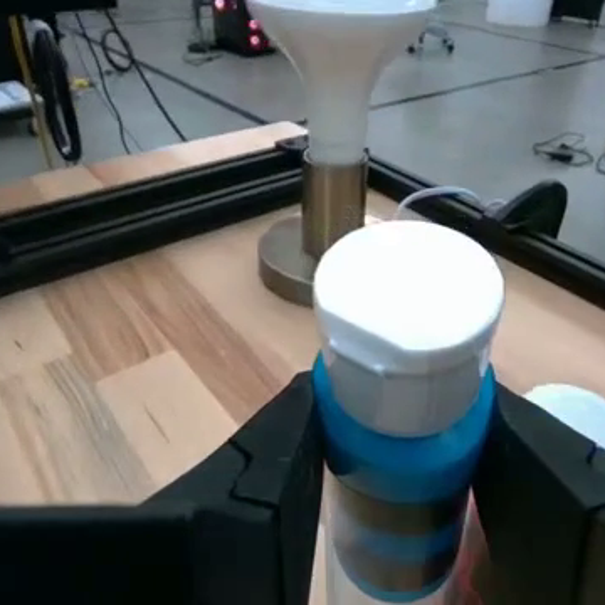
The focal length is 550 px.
What width must the gripper clear to close on the white cap at x=409, y=284?
1.0 inches
What's the distance to the white cap at x=409, y=284 from the camera position?
3.2 inches
